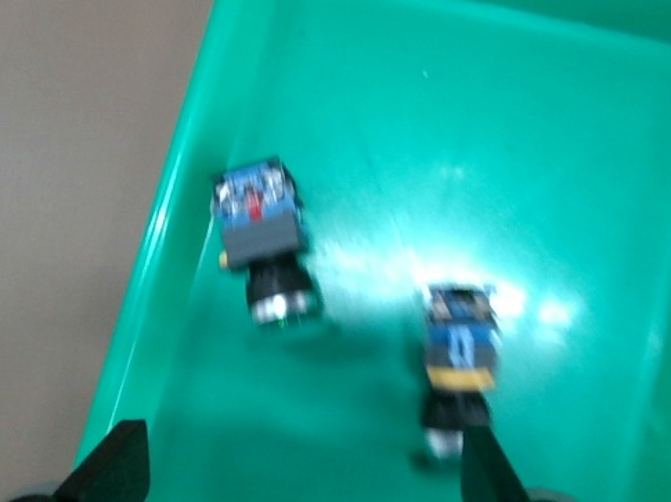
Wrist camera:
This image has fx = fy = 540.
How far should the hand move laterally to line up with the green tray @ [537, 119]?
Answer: Right: 10 centimetres
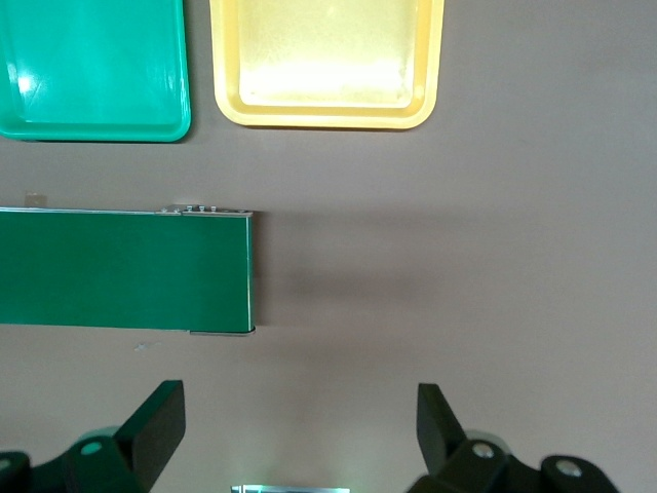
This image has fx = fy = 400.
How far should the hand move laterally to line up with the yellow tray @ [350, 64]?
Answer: Right: 4 centimetres
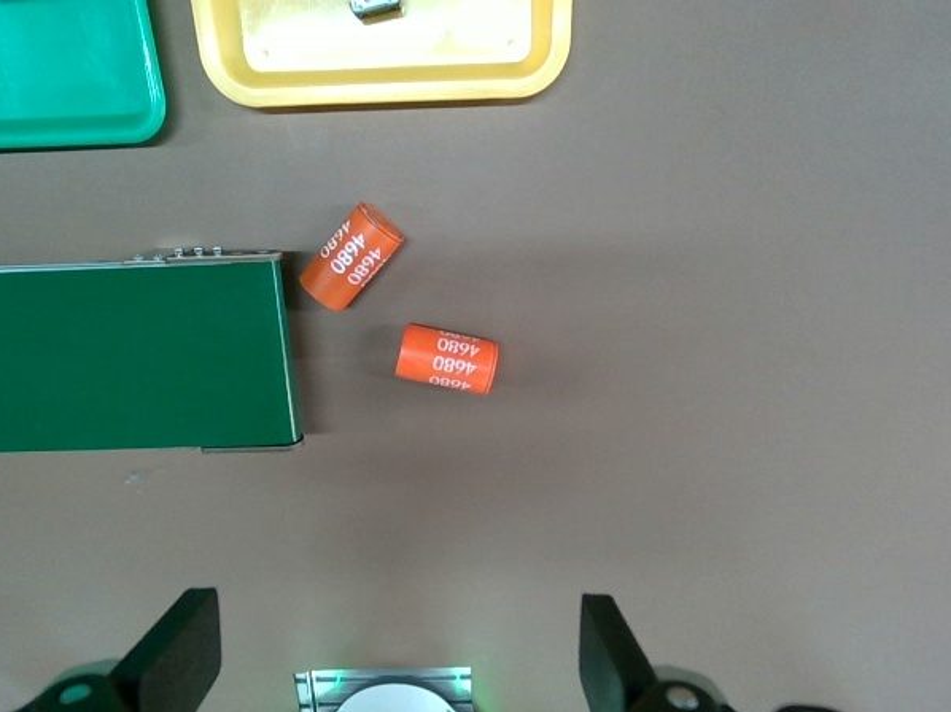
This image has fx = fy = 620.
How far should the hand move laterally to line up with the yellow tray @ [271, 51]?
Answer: Left: 12 centimetres
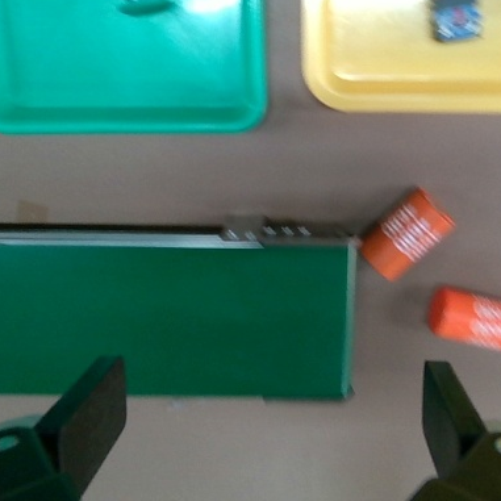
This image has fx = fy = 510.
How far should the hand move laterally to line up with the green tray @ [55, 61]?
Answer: Left: 21 centimetres
